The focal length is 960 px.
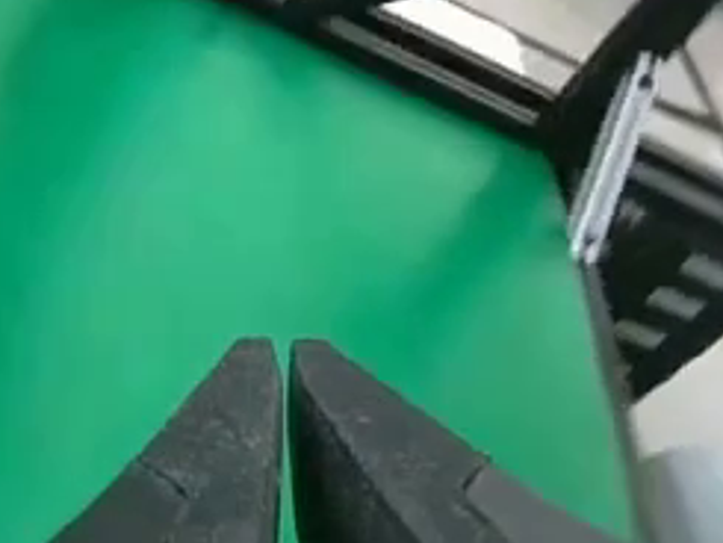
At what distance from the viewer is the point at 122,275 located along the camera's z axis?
45.0cm

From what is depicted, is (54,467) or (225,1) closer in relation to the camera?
(54,467)

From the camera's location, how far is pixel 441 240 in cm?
61.2

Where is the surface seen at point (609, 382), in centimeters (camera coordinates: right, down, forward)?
(14.3, 6.5, 60.7)

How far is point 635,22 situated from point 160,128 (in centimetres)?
35.3

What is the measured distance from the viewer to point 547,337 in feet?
1.983

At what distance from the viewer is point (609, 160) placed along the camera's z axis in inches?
27.47

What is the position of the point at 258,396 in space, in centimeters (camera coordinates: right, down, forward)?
(-1.0, 1.2, 8.9)

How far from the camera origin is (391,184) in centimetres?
62.4

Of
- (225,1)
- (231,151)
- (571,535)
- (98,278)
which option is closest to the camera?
(571,535)

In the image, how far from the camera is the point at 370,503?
0.242 ft

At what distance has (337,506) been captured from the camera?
0.084 metres

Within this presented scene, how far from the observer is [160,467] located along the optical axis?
73mm

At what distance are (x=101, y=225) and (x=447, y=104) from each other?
0.340 meters

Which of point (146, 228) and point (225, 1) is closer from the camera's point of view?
point (146, 228)

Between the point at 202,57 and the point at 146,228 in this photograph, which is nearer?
the point at 146,228

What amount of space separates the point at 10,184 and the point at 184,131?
127 millimetres

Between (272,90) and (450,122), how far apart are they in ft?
0.505

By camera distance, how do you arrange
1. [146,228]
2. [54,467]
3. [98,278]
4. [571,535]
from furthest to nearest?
[146,228] → [98,278] → [54,467] → [571,535]

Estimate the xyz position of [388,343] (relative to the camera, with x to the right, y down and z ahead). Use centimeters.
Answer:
(1.2, 3.8, 52.2)

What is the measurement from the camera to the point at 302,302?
0.507 metres

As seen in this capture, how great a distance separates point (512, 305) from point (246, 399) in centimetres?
52.7

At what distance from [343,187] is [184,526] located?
0.535 meters
